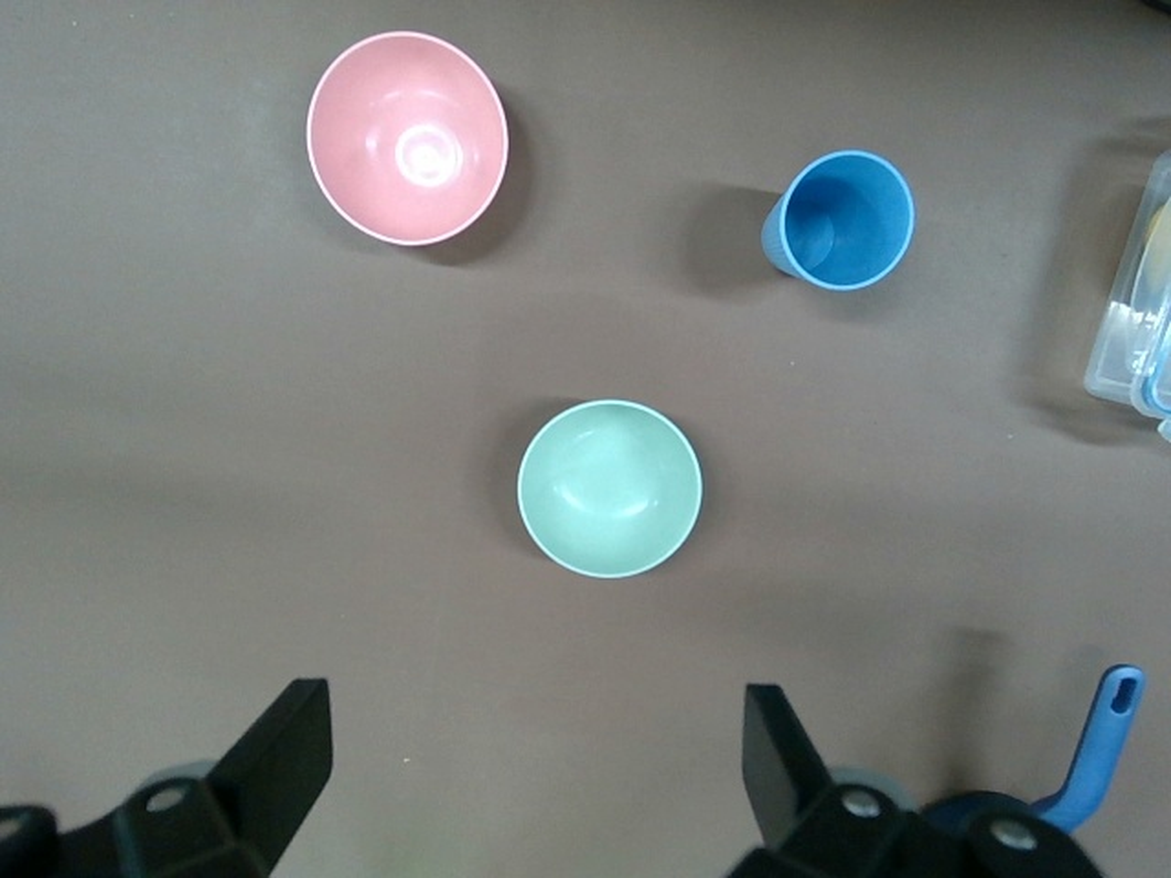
<question>If this photo were printed on thin paper and viewed from the front, which side would the pink bowl near (408, 128) be on, left or right?</question>
<answer>left</answer>
<question>Suppose the blue cup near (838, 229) gets bumped leftward in the photo. Does that move it toward the centre?</question>
<answer>yes</answer>
